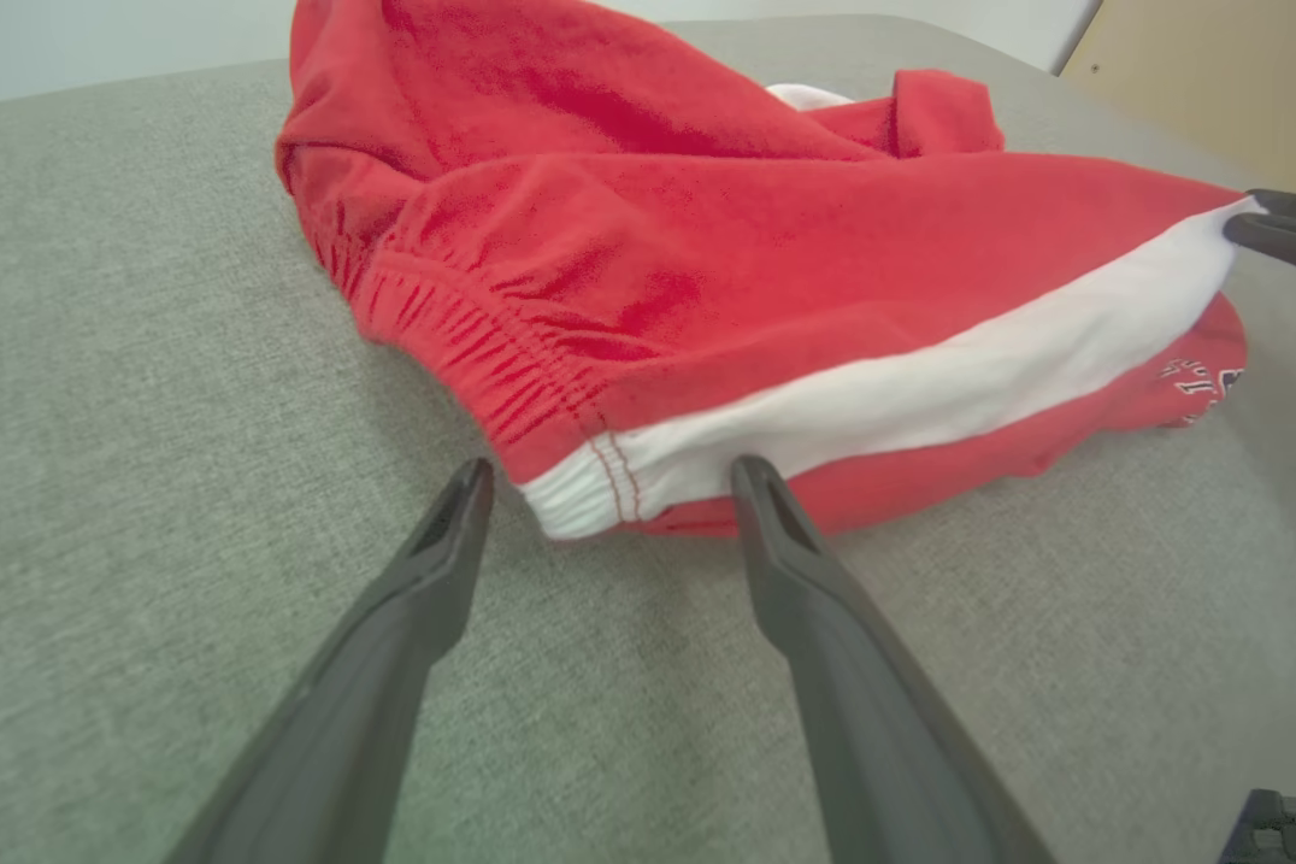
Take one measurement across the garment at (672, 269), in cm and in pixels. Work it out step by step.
Actual size ≈ 25.7 cm
Opposite edges: (327, 269), (1226, 269)
Size in the image = 1226 − 327 = 899 px
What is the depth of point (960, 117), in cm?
18.3
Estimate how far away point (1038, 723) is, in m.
0.12
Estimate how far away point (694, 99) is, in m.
0.16
